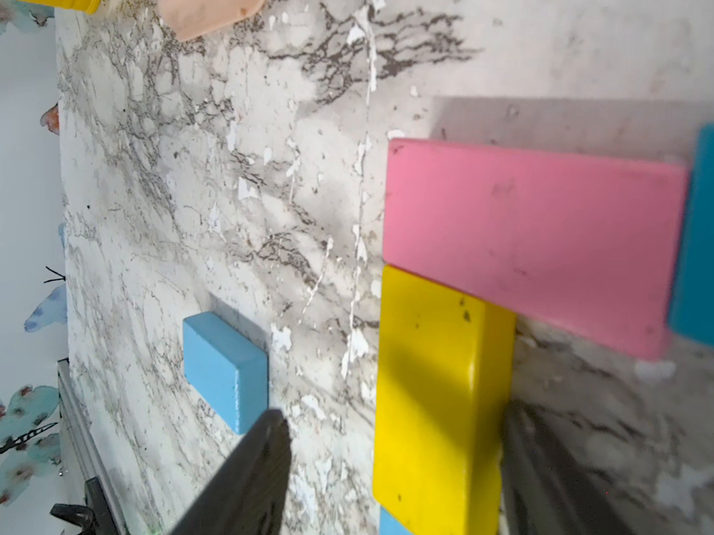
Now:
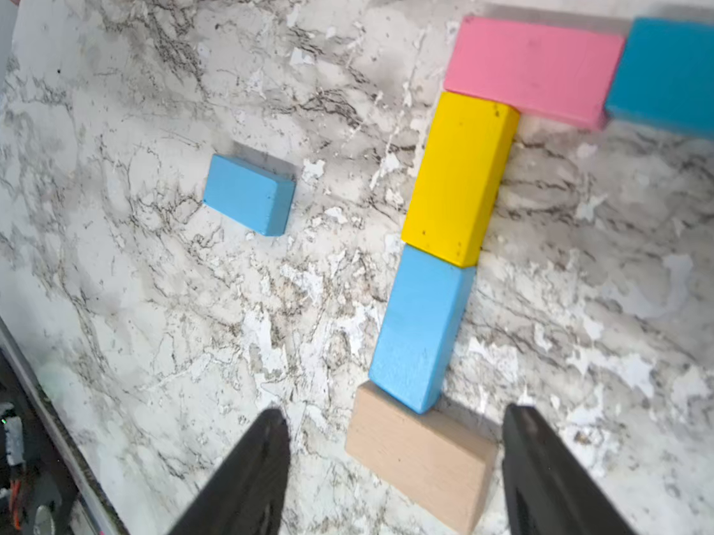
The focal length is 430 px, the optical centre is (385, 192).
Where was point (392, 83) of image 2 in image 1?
[340, 226]
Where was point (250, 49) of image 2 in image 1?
[204, 180]
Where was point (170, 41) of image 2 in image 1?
[147, 174]
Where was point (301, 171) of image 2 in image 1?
[270, 340]
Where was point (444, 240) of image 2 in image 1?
[430, 521]
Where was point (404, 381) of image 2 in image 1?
out of view
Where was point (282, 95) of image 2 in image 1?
[239, 238]
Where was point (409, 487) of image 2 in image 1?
out of view
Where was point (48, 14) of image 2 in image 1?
[75, 150]
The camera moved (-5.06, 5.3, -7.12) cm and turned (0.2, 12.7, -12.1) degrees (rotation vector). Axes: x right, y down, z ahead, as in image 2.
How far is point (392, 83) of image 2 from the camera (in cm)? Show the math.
In image 1: (340, 226)
Lens distortion: small, but non-square pixels can throw off triangulation
Depth by eye ≈ 20.6 cm
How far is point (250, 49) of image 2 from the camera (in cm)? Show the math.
In image 1: (204, 180)
Lens distortion: small, but non-square pixels can throw off triangulation
Depth by eye ≈ 26.2 cm
